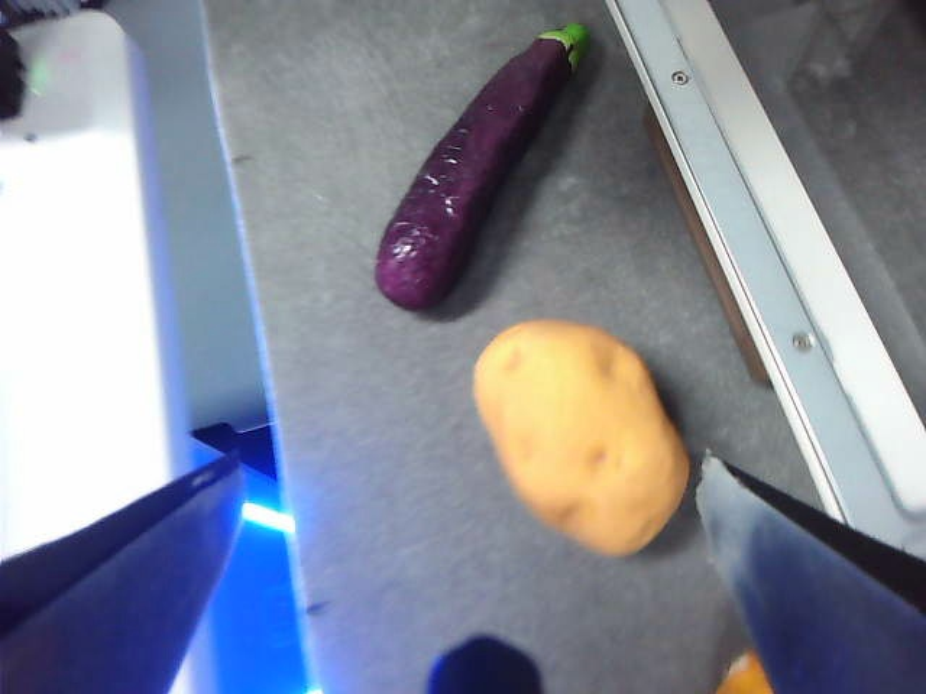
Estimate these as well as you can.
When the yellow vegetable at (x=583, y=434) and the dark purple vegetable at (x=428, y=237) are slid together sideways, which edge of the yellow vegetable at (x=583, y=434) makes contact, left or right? Left.
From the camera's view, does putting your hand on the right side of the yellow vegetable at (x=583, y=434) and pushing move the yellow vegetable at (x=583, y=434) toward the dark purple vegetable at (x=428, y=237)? Yes.
